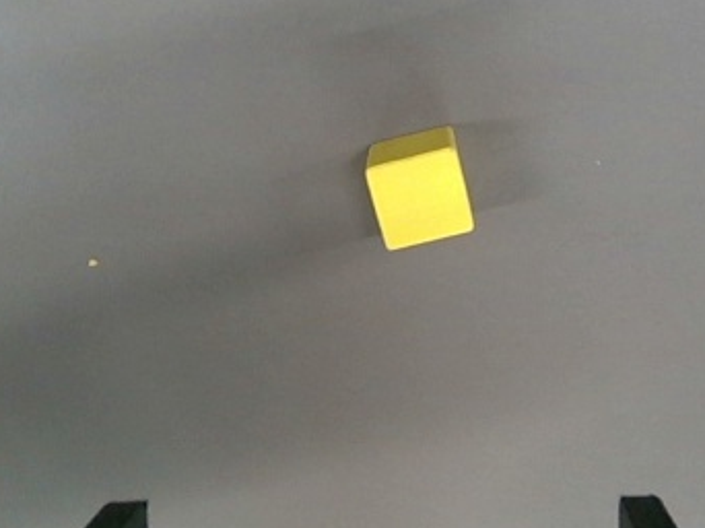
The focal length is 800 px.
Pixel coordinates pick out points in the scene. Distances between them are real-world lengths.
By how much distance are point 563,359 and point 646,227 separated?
102 millimetres

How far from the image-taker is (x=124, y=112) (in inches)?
18.37

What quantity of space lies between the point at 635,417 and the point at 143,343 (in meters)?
0.325

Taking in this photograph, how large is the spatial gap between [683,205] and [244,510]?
36.3 cm

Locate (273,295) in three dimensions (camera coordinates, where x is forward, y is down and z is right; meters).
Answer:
(0.507, 0.019, -0.048)

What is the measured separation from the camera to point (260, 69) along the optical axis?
44.8 cm

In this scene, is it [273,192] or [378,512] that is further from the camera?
[378,512]

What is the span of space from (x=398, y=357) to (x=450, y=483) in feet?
0.348

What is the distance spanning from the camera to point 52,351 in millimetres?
539

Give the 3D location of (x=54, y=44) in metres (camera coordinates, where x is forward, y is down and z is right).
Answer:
(0.454, -0.122, -0.164)

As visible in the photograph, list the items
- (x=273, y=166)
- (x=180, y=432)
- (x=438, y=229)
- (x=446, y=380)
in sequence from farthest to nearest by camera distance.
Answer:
(x=180, y=432) → (x=446, y=380) → (x=273, y=166) → (x=438, y=229)

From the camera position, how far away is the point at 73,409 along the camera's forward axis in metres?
0.556

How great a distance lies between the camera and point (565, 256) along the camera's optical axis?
1.563ft

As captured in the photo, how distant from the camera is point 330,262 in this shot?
494 mm

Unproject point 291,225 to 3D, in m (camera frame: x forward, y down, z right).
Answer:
(0.486, -0.023, -0.036)

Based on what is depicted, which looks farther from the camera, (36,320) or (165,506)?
(165,506)

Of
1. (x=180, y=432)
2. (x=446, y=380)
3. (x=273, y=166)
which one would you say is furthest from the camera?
(x=180, y=432)

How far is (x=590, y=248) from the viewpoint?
18.62 inches

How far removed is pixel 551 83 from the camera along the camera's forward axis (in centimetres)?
43.4

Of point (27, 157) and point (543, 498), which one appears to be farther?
point (543, 498)

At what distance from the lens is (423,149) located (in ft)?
1.377

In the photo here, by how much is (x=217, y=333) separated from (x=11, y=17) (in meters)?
0.218

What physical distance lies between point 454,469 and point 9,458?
0.305 metres
